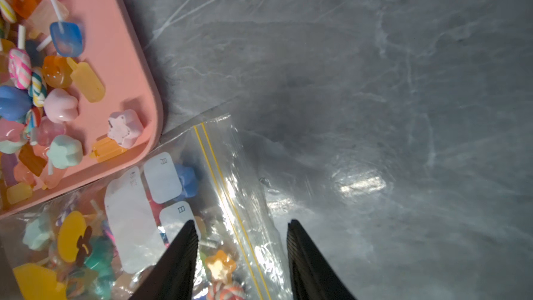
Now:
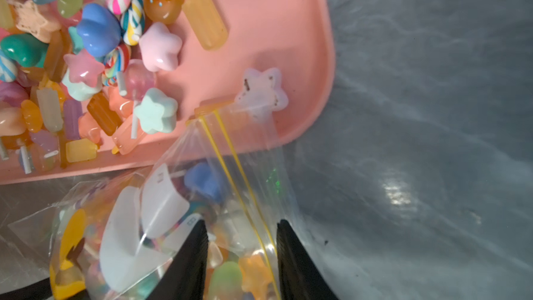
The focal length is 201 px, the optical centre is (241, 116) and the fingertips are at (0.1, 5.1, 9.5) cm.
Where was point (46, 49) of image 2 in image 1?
out of view
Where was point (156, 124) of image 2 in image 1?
[63, 161]
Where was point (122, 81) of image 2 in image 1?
[34, 134]
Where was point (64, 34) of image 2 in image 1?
out of view
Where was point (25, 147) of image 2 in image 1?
out of view
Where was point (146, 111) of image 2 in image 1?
[54, 153]
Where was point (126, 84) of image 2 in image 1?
[39, 136]
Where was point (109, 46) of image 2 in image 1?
[21, 111]
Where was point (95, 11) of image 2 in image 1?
[4, 91]
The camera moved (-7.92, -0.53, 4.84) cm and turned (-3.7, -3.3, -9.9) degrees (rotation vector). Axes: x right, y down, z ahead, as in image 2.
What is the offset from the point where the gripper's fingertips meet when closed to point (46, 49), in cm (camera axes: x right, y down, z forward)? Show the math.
Match in image 1: out of view, so can't triangulate
Depth: about 12.5 cm
Right of the camera: about -12.2 cm
Down from the camera: about -3.9 cm
Offset = (right, down, depth) - fingertips = (-12.2, -3.9, 12.5) - (0.1, 5.1, 9.5) = (-12.3, -9.0, 3.0) cm
Between the fingers? no
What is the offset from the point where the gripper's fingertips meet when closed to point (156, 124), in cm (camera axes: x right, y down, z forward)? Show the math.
Match in image 1: (63, 161)
Lens distortion: small
With the camera's turn undone = (63, 161) rotated by (3.7, 3.3, 9.9) degrees = (80, 117)
Parallax in x = 80 - 156 = -76 px
Pixels from centre = 80 - 241 = -161 px
Depth = (focal length * move right - pixels from centre * move ahead) / parallax = (201 * (-7.92) - (-161) * 4.84) / (-76) = (-1591.92 - (-779.24)) / (-76) = -812.68 / (-76) = 10.7 cm
Right of the camera = (x - centre x) * depth / focal length = (156 - 241) * 10.7 / 201 = -4.5 cm
Down from the camera = (y - centre y) * depth / focal length = (124 - 116) * 10.7 / 201 = 0.4 cm
Offset = (right, down, depth) - fingertips = (-4.5, 0.4, 10.7) - (0.1, 5.1, 9.5) = (-4.6, -4.7, 1.2) cm
Between the fingers? no
